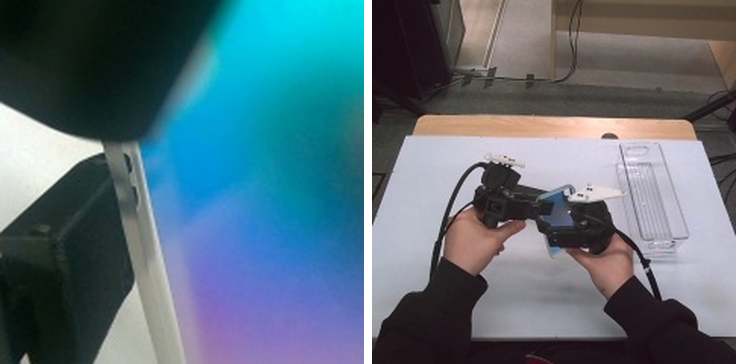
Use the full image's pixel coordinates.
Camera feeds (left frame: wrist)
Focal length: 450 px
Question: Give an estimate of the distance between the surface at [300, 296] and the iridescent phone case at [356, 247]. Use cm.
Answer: Straight-line distance, the surface at [300, 296] to the iridescent phone case at [356, 247]: 1.5 cm.

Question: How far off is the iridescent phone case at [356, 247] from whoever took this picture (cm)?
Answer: From the lens, the iridescent phone case at [356, 247] is about 7.3 cm away.

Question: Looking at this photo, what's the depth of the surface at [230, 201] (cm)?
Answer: The surface at [230, 201] appears at a camera distance of 7.4 cm.

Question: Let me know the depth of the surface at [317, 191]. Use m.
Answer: The depth of the surface at [317, 191] is 0.070 m.

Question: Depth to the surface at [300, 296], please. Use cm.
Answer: From the viewpoint of this photo, the surface at [300, 296] is 8.0 cm away.

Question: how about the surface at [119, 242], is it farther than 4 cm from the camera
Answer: yes

